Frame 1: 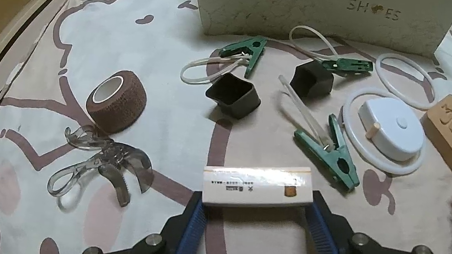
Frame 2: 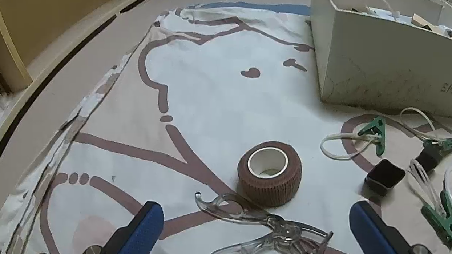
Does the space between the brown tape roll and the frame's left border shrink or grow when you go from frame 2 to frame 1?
Shrink
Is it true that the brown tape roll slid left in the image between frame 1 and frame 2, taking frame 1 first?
No
